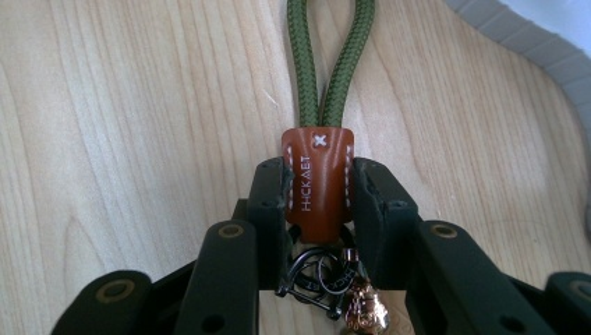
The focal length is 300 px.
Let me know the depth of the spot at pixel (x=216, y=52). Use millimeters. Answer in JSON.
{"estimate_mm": 112}
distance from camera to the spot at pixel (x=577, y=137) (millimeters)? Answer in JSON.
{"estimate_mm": 117}
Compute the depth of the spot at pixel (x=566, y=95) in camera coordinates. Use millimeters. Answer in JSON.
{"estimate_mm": 118}
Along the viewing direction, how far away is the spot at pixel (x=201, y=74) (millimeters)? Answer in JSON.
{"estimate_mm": 111}
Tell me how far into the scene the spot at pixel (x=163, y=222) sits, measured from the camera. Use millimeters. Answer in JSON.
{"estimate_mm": 109}
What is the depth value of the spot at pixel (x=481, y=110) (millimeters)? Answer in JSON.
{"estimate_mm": 116}
